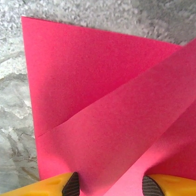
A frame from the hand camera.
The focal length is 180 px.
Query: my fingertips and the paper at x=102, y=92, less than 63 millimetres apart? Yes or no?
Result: Yes
